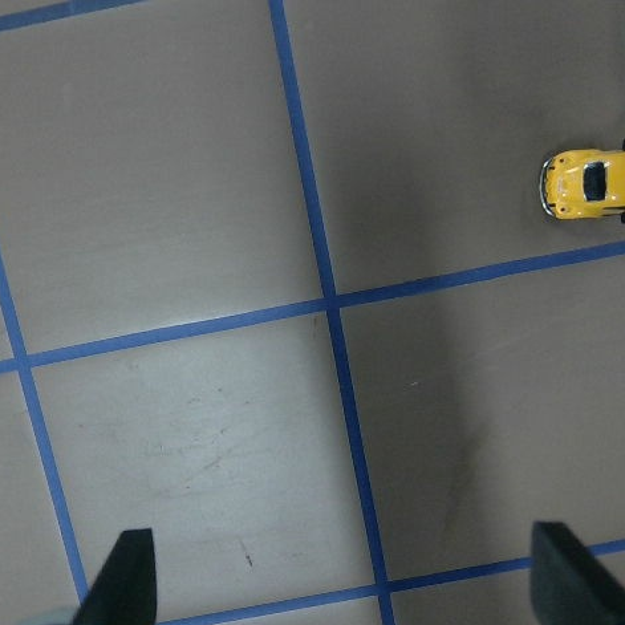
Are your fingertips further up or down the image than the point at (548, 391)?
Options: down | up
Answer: down
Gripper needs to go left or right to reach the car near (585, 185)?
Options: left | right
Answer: right
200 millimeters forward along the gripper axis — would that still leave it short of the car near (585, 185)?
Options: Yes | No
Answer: Yes
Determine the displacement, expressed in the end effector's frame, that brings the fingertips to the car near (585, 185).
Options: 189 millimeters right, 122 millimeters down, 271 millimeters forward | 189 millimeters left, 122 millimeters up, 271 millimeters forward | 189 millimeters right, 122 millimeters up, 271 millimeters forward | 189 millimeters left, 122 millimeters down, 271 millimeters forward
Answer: 189 millimeters right, 122 millimeters up, 271 millimeters forward
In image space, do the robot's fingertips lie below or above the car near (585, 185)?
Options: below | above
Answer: below
